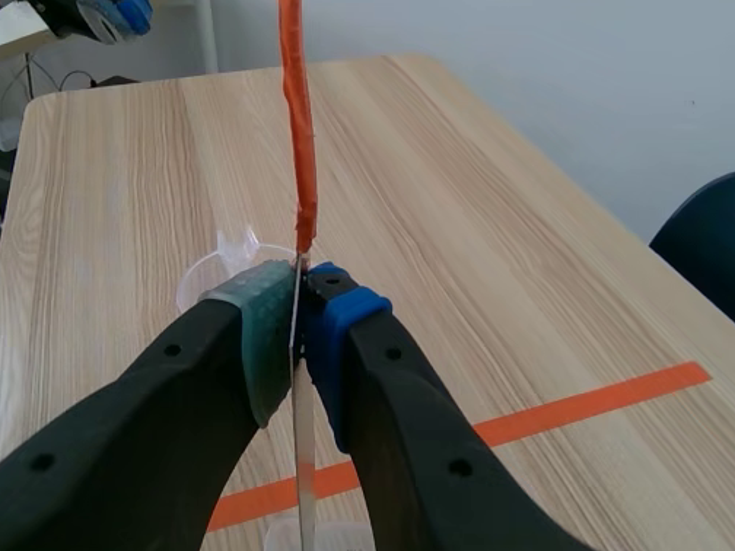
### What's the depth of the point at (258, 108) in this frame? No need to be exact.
76 cm

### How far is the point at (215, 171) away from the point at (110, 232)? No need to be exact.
14 cm

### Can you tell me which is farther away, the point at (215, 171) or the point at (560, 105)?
the point at (560, 105)

